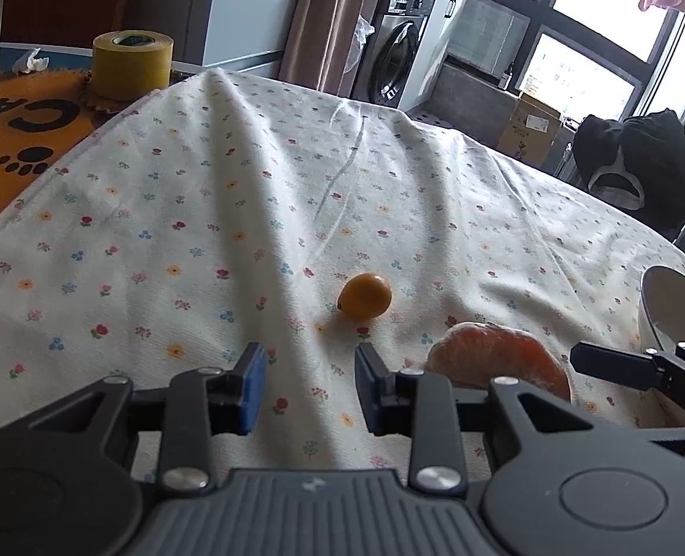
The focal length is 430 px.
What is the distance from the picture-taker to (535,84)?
2.396 metres

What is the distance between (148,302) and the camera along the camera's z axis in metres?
0.194

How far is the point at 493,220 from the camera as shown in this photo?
355mm

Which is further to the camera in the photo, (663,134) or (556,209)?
(663,134)

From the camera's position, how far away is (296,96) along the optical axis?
429 millimetres

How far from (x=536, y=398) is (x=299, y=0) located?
1.149m

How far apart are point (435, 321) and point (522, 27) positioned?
276.3cm

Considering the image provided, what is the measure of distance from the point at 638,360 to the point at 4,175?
0.412 meters

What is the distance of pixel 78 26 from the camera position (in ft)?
2.164

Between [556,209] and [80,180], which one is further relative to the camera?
[556,209]

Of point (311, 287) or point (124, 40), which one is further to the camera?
point (124, 40)

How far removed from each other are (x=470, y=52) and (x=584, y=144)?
5.829ft

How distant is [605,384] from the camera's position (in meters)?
0.250

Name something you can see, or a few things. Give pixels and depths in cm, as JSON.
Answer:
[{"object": "floral tablecloth", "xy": [201, 223], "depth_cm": 24.8}]

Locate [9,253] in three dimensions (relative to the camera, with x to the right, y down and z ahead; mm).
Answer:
(-177, -10, 181)

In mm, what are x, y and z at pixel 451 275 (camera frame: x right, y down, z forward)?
(70, -1, 271)

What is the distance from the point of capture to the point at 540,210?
40.8 centimetres

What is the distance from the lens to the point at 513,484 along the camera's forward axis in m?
0.059
